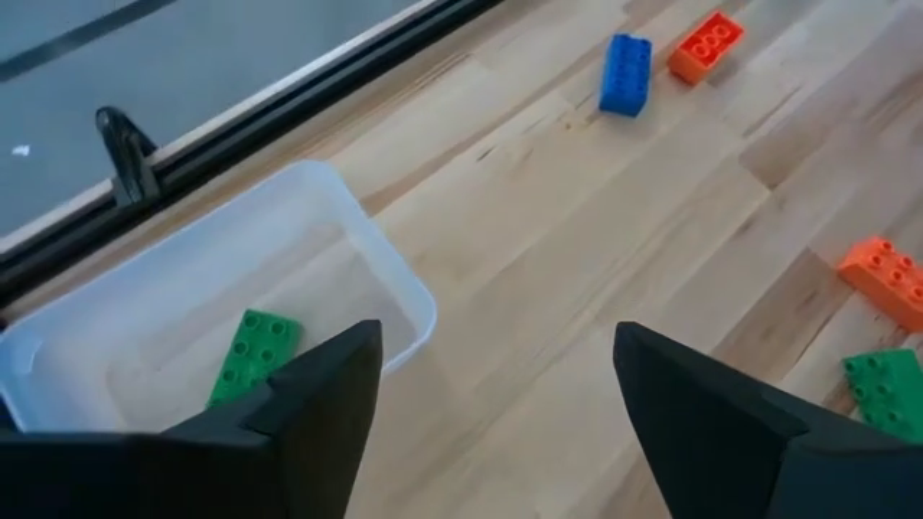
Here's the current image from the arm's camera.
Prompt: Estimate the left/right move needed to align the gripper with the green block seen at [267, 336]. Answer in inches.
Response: That's 4.9 inches left.

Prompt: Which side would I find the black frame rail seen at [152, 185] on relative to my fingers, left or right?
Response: From what I can see, left.

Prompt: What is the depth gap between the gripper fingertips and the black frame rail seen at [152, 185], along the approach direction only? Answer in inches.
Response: Close to 8.0 inches.

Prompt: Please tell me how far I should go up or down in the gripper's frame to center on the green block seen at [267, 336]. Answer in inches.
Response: It's 3.1 inches down.

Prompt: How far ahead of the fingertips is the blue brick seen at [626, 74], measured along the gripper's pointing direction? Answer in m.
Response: Approx. 0.295 metres.

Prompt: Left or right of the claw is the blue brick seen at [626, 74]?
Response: Right.

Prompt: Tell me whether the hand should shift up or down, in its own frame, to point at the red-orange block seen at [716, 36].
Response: Move up.

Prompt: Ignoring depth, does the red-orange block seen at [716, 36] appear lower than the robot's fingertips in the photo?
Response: No.

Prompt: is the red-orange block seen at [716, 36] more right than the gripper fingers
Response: Yes

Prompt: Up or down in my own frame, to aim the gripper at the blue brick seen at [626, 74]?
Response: It's up.

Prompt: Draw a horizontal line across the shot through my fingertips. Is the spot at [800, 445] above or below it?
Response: In the shot, the spot at [800, 445] is below the fingertips.

